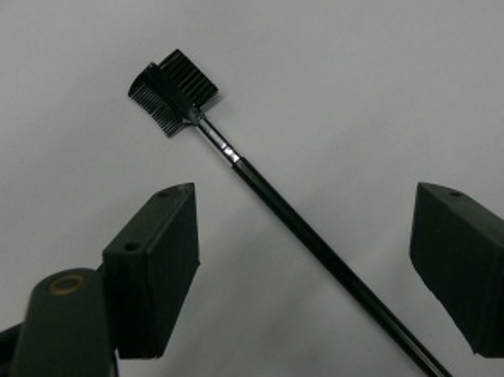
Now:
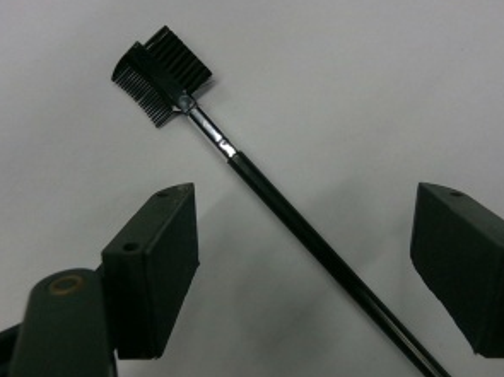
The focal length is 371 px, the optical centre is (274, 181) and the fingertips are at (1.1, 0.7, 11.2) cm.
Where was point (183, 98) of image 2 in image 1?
[192, 110]
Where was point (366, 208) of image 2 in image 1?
[360, 208]
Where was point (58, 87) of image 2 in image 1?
[80, 103]
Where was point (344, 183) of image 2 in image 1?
[340, 185]
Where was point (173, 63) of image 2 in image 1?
[183, 81]
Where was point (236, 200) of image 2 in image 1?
[239, 202]
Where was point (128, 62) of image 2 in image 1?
[144, 80]
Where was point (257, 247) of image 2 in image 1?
[257, 246]
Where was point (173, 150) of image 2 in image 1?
[182, 158]
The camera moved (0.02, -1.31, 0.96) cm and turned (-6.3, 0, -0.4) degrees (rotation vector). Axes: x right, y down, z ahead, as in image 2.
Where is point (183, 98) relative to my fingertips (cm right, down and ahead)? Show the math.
Same point in image 1: (192, 110)
Lens distortion: small
Without the rotation = (192, 110) rotated by (6.3, 0, 0.4) degrees = (190, 66)
Disparity in y = 66 − 98 = -32 px
Pixels from centre = 66 − 181 = -115 px
Depth = (focal length × move down − pixels from centre × move ahead) / disparity = (371 × (-1.31) − (-115) × 0.96) / (-32) = (-486.01 − (-110.4)) / (-32) = -375.61 / (-32) = 11.7 cm
Right of the camera = (x − centre x) × depth / focal length = (183 − 274) × 11.7 / 371 = -2.9 cm
Down from the camera = (y − centre y) × depth / focal length = (98 − 181) × 11.7 / 371 = -2.6 cm
From the fingertips = (right, down, depth) − fingertips = (-2.9, -2.6, 11.7) − (1.1, 0.7, 11.2) = (-4.0, -3.3, 0.5) cm
Would the fingertips close on that exact spot? no
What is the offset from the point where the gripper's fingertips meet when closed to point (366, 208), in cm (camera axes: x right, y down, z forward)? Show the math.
Same point in image 1: (360, 208)
Lens distortion: small
Without the rotation = (360, 208) rotated by (6.3, 0, 0.4) degrees = (360, 168)
Disparity in y = 168 − 208 = -40 px
Pixels from centre = 168 − 181 = -13 px
Depth = (focal length × move down − pixels from centre × move ahead) / disparity = (371 × (-1.31) − (-13) × 0.96) / (-40) = (-486.01 − (-12.48)) / (-40) = -473.53 / (-40) = 11.8 cm
Right of the camera = (x − centre x) × depth / focal length = (366 − 274) × 11.8 / 371 = 2.9 cm
Down from the camera = (y − centre y) × depth / focal length = (208 − 181) × 11.8 / 371 = 0.9 cm
From the fingertips = (right, down, depth) − fingertips = (2.9, 0.9, 11.8) − (1.1, 0.7, 11.2) = (1.8, 0.2, 0.6) cm
Would the fingertips close on that exact spot? yes
